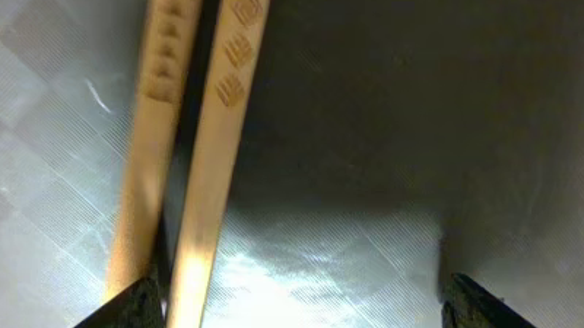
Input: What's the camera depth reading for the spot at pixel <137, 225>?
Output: approximately 9.4 cm
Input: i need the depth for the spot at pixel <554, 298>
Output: approximately 10.3 cm
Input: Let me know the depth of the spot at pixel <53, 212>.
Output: approximately 9.8 cm
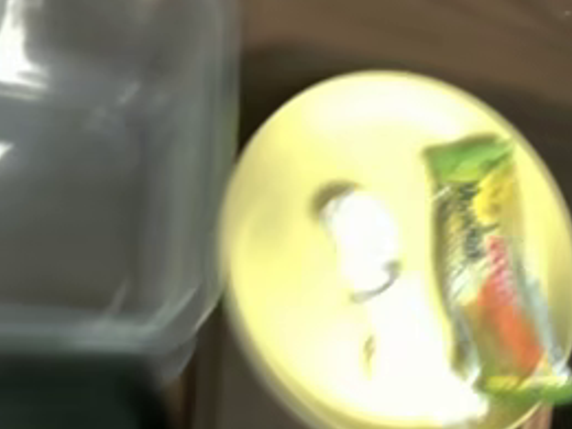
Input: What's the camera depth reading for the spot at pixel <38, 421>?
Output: approximately 28.0 cm
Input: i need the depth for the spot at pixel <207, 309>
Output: approximately 21.6 cm
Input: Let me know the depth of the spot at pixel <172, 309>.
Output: approximately 21.2 cm
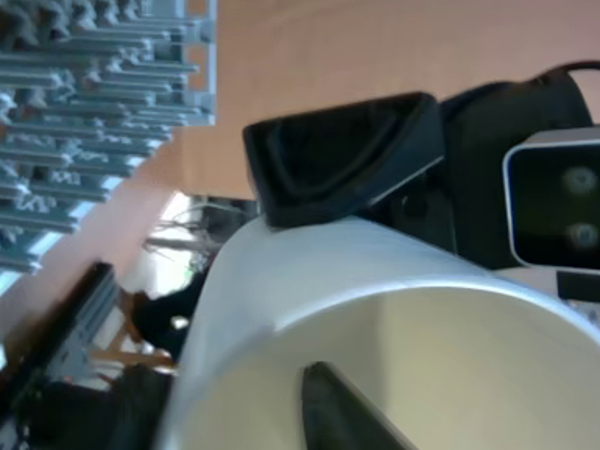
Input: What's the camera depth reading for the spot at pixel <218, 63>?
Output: approximately 81.0 cm
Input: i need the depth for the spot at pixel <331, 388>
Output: approximately 8.3 cm
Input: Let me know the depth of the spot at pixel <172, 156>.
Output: approximately 84.0 cm
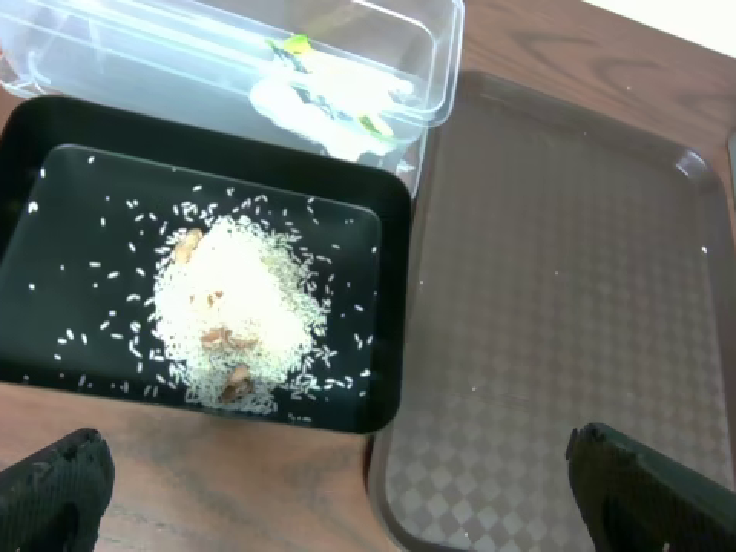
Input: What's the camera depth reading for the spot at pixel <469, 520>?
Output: approximately 32.5 cm
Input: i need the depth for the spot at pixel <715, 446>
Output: approximately 40.0 cm
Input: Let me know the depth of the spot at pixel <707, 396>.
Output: approximately 41.6 cm
